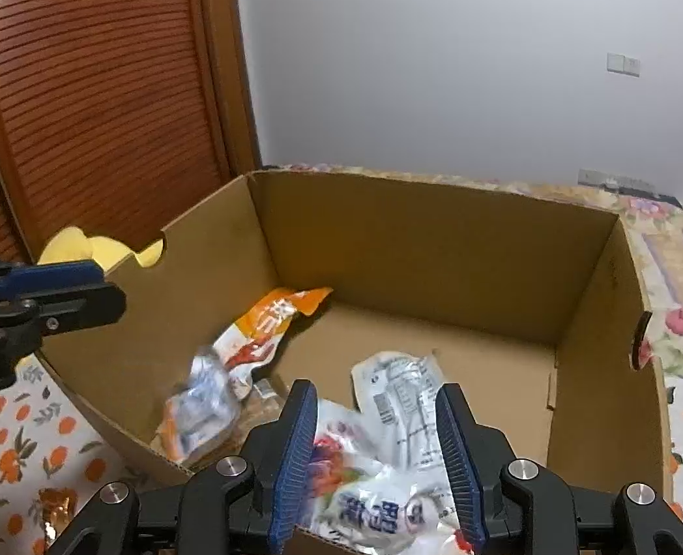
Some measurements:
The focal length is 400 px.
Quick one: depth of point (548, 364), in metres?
0.274 m.
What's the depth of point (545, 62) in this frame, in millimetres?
I'd estimate 1455 mm.
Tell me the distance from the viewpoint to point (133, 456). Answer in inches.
Roughly 7.3 in.
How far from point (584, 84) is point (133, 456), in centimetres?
roughly 199.5 cm
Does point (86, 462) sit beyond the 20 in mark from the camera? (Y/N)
N
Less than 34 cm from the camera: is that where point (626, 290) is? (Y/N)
Y
